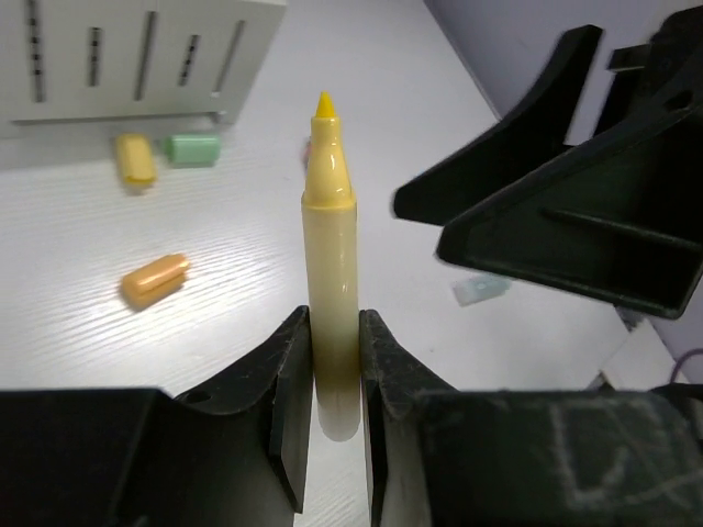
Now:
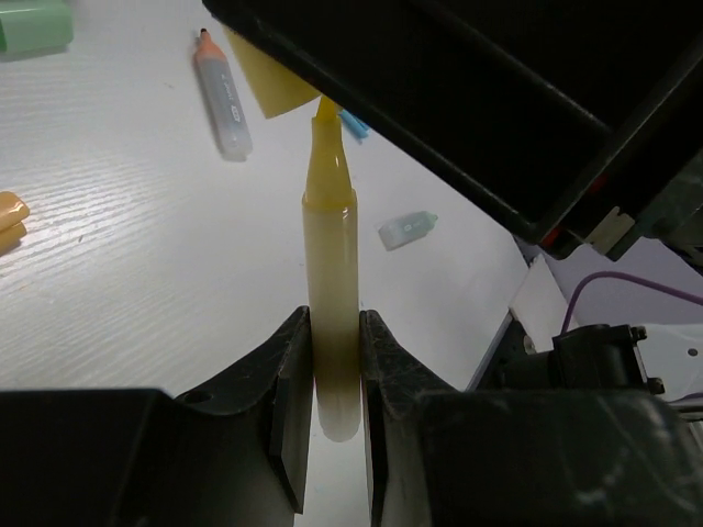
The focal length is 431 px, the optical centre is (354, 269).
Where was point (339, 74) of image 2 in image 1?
moved
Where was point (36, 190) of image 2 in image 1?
[196, 252]
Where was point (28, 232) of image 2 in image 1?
[187, 279]
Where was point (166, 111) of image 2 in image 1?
[282, 196]
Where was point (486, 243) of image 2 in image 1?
[574, 304]
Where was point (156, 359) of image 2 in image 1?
hidden
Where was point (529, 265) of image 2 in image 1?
[631, 330]
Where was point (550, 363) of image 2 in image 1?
hidden
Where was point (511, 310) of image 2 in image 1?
[602, 373]
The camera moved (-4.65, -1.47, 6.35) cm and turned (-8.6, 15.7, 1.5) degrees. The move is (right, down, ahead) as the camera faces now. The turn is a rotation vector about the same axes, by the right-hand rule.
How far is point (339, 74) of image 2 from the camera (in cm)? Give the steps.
In image 1: it moved, so can't triangulate
Depth by eye ≈ 7.9 cm
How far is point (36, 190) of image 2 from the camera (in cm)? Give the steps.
In image 1: (196, 252)
Lens distortion: small
Without the rotation = (196, 252) rotated by (8.6, -15.7, -1.5) degrees = (36, 184)
Shift in y = 184 − 190 = -6 px, too small to triangulate
Depth by eye ≈ 21.7 cm
